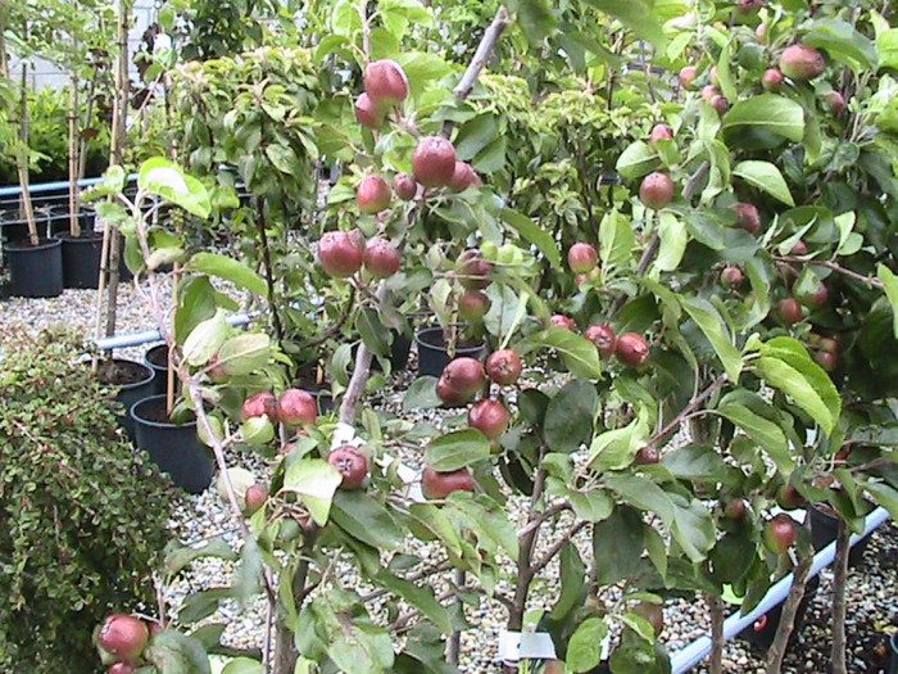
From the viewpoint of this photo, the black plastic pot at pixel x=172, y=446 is 4.42 metres away.
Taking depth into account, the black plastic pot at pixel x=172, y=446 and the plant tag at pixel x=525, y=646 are 2.31 metres apart.
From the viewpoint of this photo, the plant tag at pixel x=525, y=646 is 2.33 metres away.
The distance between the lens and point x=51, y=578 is 2.45 metres.
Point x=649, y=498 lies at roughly 2.15 metres from the camera.
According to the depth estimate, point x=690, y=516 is 2.23 metres from the camera.
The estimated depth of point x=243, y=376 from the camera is 2.17 metres.
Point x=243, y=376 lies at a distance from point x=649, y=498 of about 0.63 metres.
